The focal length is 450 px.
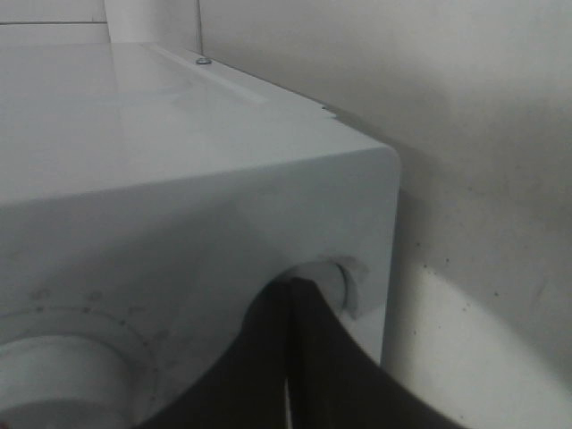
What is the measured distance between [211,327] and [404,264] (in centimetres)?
7.3

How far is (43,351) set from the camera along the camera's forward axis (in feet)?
0.28

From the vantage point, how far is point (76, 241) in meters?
0.09

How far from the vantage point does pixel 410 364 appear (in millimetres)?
156

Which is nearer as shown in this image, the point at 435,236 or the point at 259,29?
the point at 435,236

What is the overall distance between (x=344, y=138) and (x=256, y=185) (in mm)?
32

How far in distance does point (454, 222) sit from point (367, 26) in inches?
2.79

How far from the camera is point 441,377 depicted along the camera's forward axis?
0.14m

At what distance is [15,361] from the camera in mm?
82

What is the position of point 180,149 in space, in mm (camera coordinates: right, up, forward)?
(-25, 11, 106)

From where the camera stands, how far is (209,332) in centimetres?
10.7

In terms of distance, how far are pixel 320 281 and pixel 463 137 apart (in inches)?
2.12

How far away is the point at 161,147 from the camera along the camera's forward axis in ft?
0.35

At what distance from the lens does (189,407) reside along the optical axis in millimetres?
64

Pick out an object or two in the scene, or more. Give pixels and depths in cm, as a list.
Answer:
- small round white button [325,279]: 11.8 cm

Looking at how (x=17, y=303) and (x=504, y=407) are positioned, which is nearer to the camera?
(x=17, y=303)

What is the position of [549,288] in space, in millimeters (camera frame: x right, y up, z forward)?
(60, -21, 103)
